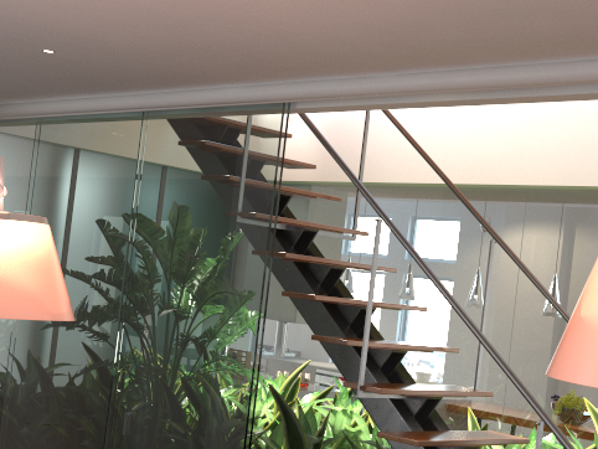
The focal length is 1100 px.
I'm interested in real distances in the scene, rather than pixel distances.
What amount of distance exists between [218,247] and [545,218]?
2.51 metres

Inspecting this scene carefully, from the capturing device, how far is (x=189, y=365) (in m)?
4.73

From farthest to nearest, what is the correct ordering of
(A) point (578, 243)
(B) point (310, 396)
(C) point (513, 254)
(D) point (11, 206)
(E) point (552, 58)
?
(B) point (310, 396) > (A) point (578, 243) > (D) point (11, 206) > (C) point (513, 254) > (E) point (552, 58)

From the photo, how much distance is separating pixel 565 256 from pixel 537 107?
0.86 m

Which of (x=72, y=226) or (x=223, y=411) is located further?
(x=72, y=226)

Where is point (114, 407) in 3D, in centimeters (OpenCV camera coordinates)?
(-86, 85, 505)

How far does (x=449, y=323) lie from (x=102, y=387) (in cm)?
252

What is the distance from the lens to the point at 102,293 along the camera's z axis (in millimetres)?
5214

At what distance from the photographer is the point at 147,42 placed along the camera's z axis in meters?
3.91

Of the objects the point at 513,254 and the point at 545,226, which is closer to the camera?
the point at 513,254

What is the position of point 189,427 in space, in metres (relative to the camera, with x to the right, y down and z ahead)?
(-0.47, 0.87, 4.69)

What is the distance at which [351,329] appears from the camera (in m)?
4.89

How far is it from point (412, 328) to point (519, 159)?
4.21ft

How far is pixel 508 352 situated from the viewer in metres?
6.54

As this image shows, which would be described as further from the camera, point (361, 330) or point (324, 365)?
point (324, 365)

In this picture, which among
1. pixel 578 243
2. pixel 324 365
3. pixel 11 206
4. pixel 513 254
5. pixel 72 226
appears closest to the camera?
pixel 513 254

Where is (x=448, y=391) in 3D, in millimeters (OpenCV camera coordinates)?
(616, 694, 4642)

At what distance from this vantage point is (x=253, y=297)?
4.51 m

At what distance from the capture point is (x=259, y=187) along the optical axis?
15.0 feet

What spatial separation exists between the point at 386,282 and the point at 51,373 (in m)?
2.56

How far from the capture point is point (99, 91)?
5.12 m

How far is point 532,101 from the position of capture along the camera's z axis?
3.89 meters

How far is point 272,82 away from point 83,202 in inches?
56.4
